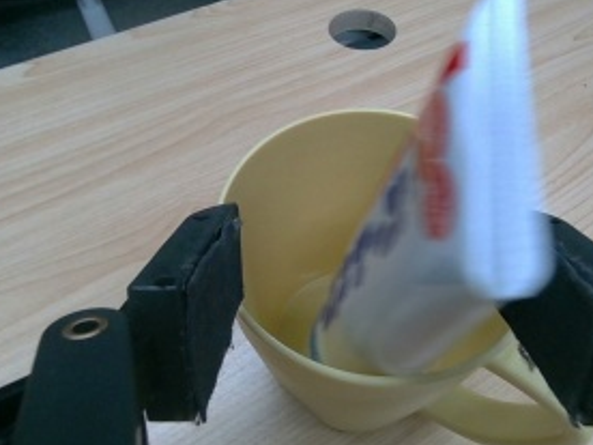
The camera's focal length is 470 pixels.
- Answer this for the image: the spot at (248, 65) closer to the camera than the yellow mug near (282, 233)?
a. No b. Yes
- a.
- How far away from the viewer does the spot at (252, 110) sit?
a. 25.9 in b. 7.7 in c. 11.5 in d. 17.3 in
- c.
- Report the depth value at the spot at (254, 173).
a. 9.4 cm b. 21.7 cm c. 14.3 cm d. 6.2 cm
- c.
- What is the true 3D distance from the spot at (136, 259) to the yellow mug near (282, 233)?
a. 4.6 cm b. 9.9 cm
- b.
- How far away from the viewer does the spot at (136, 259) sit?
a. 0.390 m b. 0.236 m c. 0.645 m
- b.
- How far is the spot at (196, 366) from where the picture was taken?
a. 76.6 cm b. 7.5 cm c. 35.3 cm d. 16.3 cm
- b.
